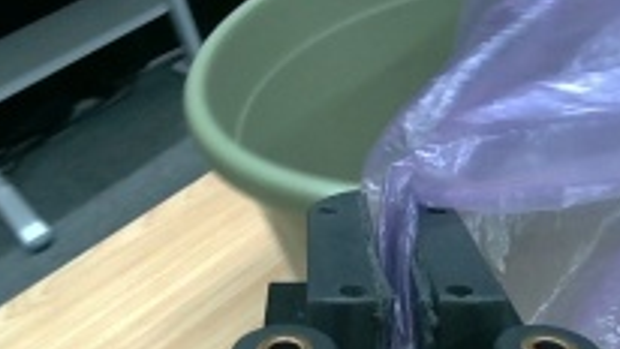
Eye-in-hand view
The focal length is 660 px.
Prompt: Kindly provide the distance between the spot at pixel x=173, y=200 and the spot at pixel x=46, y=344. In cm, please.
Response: 16 centimeters

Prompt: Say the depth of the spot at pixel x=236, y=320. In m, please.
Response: 0.42 meters

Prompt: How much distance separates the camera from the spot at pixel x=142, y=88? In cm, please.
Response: 232 centimeters

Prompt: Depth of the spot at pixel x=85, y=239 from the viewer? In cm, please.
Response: 168 centimeters

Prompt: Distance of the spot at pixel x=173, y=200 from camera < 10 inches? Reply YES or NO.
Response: NO

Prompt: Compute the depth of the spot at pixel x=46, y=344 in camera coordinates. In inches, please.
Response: 17 inches

